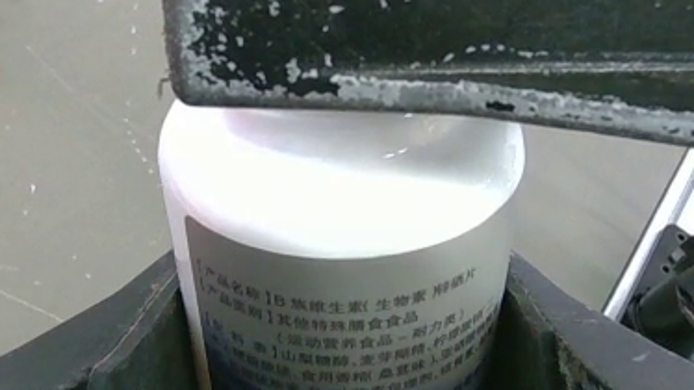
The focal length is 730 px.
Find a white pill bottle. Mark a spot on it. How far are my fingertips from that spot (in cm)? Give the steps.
Where the fingertips would meet: pixel (344, 252), depth ~ 14.9 cm
White pill bottle: pixel (344, 236), depth ~ 8.7 cm
Forward = object depth - fingertip depth = 8.7 - 14.9 = -6.2 cm
Right of the fingertips ~ 0.0 cm
Down from the fingertips ~ -1.0 cm
Distance = sqrt(forward**2 + right**2 + down**2) = sqrt((-6.2)**2 + 0.0**2 + (-1.0)**2) = 6.3 cm
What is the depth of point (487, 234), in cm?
9.4
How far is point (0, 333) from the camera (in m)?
0.45
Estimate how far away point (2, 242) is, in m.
0.48
